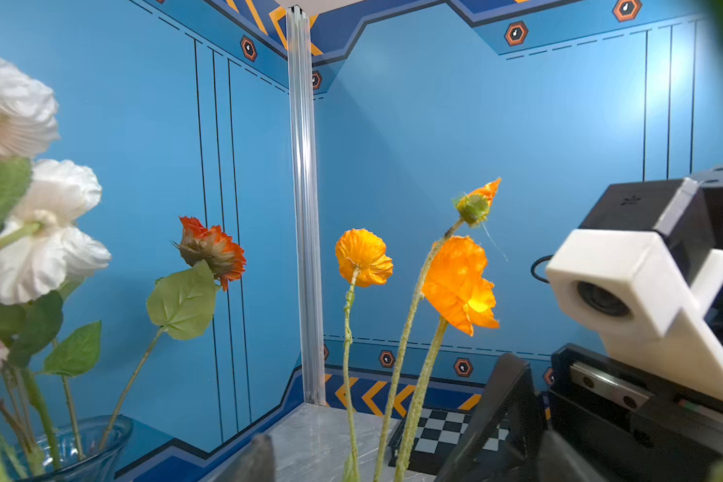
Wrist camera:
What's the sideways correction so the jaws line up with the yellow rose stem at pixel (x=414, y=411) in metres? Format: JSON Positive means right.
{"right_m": 0.006}
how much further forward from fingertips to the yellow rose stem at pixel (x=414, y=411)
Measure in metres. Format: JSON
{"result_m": 0.076}
